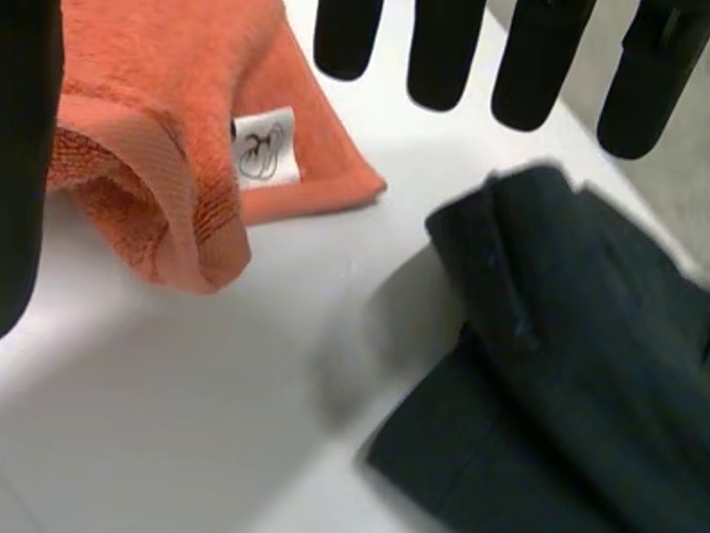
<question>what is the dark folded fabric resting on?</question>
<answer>a white surface</answer>
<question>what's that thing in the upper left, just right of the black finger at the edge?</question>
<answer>it's an orange cloth that looks like a terry towel.</answer>
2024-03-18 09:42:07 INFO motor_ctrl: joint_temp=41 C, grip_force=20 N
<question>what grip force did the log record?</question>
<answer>20 N</answer>
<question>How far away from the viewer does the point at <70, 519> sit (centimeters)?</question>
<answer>The camera's distance to the point at <70, 519> comes out to 20.9 cm.</answer>
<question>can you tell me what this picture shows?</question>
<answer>a robot gripper's black fingers are over a white surface with an orange terry cloth and a dark folded piece of fabric on it.</answer>
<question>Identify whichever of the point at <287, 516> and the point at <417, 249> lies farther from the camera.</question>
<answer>Comparing the point at <417, 249> and the point at <287, 516>, the more distant object is the point at <417, 249>.</answer>
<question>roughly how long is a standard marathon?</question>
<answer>about 42.2 km (26.2 miles)</answer>
